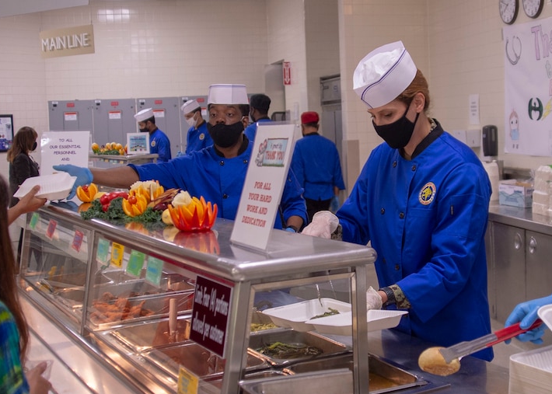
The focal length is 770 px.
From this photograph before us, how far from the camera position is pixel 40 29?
1214 centimetres

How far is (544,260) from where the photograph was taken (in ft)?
17.8

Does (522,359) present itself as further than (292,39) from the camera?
No

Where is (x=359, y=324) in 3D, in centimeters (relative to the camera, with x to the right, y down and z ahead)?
(21, 32, 191)

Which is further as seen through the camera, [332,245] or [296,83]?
[296,83]

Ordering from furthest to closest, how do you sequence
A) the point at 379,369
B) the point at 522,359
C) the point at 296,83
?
the point at 296,83 → the point at 379,369 → the point at 522,359

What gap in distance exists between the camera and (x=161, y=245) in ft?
7.40

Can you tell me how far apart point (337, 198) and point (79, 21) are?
578cm

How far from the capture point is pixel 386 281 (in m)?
2.87

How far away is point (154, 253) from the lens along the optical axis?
2.37 m

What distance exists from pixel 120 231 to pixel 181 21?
33.5ft

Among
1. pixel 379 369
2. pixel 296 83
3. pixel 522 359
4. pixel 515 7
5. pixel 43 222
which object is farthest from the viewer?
pixel 296 83

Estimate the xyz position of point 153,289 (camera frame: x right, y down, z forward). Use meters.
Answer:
(-0.44, 0.33, 2.77)

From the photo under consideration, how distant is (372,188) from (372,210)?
0.08m

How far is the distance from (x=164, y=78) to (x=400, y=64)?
10.2 metres

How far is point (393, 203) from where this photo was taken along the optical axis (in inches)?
109

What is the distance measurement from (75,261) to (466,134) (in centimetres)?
509

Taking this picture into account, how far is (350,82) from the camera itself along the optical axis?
8752mm

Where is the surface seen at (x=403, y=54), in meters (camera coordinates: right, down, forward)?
(0.43, -0.47, 2.61)

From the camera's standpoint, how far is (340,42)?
9118mm

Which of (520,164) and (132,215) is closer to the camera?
(132,215)

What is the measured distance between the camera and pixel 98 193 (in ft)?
10.8

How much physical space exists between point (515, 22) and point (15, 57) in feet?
26.1
